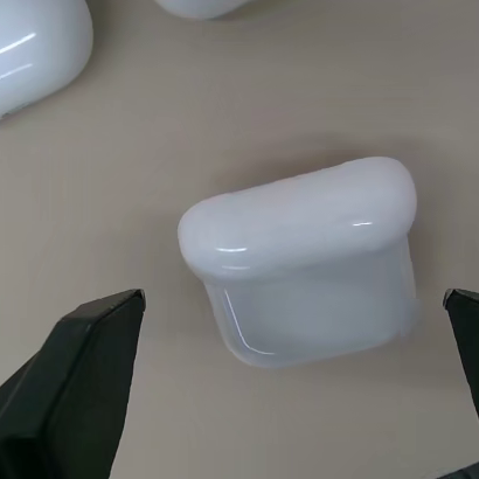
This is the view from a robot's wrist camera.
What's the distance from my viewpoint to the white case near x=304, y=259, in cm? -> around 9.6 cm
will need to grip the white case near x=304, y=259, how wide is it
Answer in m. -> around 0.047 m
